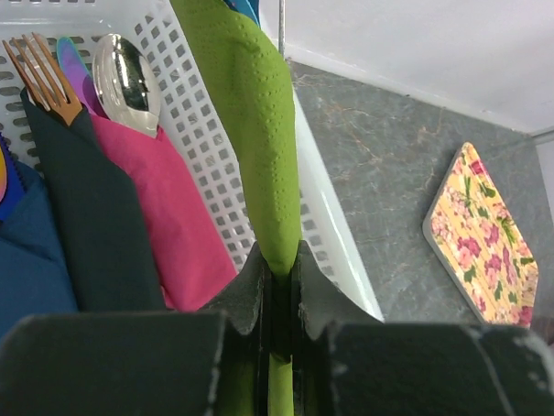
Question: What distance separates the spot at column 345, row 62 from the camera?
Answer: Roughly 0.412 meters.

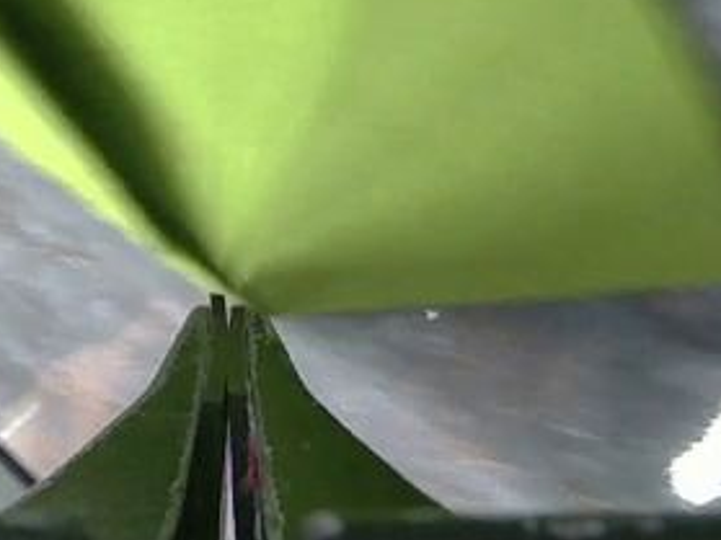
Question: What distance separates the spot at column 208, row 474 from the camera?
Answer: Roughly 0.090 meters.

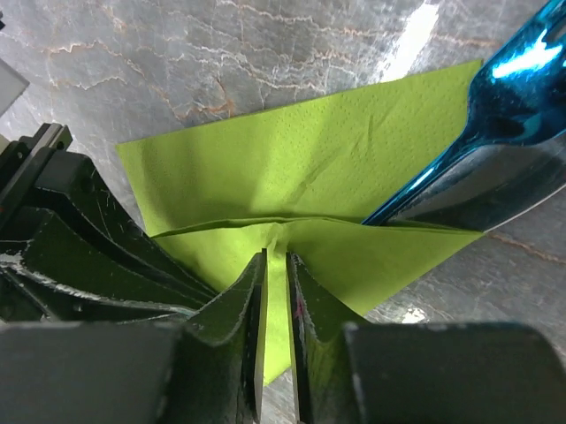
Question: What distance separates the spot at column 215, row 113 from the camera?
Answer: Roughly 0.151 meters.

